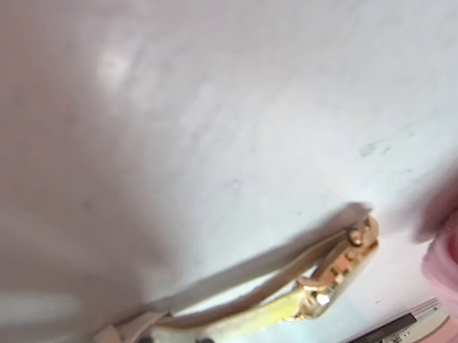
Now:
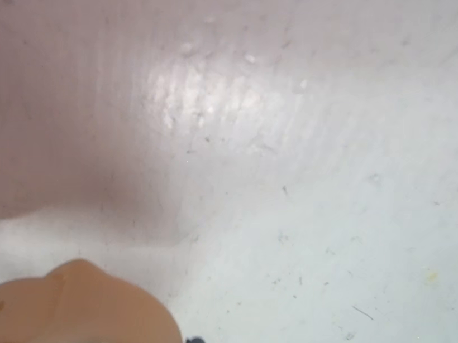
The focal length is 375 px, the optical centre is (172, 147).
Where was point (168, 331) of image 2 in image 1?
moved
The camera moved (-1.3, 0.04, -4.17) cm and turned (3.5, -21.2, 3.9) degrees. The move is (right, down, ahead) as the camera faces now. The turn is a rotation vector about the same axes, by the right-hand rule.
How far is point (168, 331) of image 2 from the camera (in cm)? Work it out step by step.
In image 1: it moved, so can't triangulate
Depth ≈ 8.3 cm
